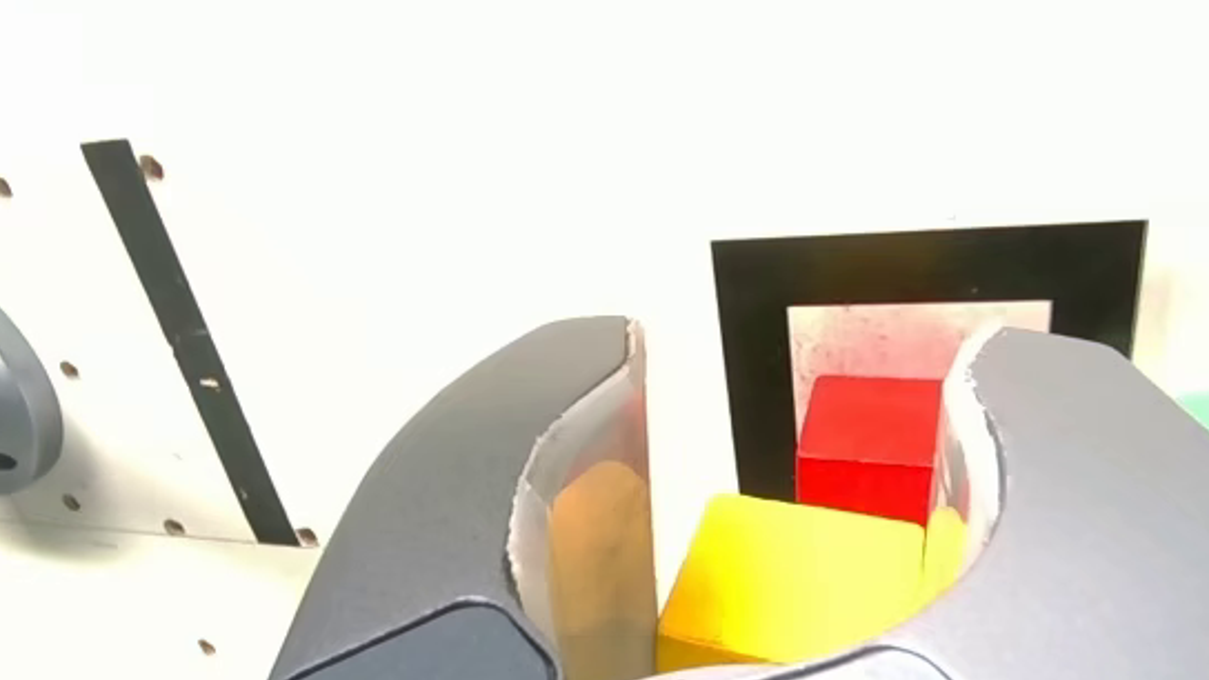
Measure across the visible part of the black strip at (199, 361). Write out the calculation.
Actual size ≈ 14.7 cm
Edge pixels: (104, 143), (278, 542)
Size in the image = √((278 − 104)² + (542 − 143)²) = 435 px
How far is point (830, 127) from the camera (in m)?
0.196
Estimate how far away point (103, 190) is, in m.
0.264
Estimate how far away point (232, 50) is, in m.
0.228
